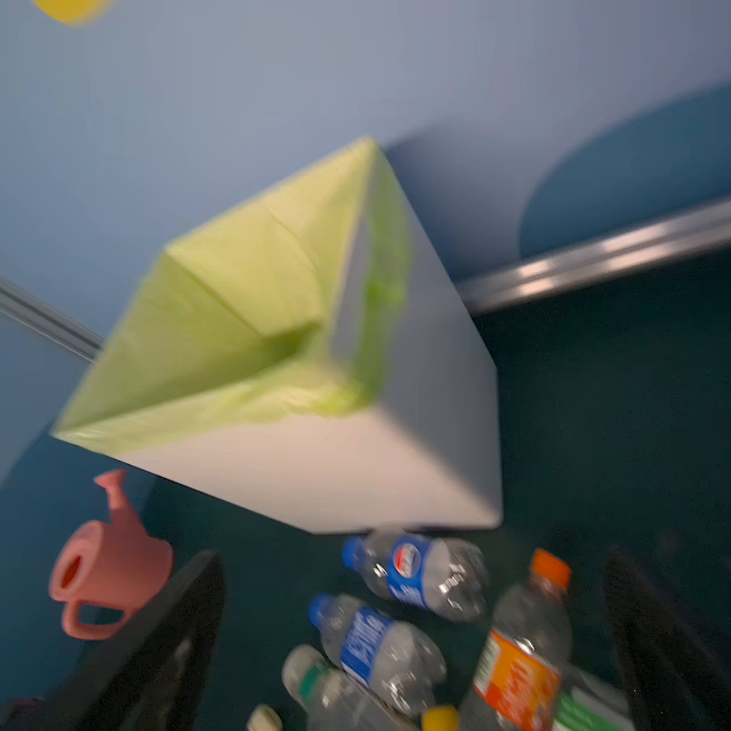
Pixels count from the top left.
If things can only be pushed leftward in the camera's view, which of the white cap at pixel <305, 658> or the orange-label bottle at pixel <516, 680> should be pushed to widen the gap between them?
the white cap
Suppose the picture is mirrored top-to-bottom. Is the white cap at pixel <305, 658> then to the right or left of the orange-label bottle at pixel <516, 680>?
left
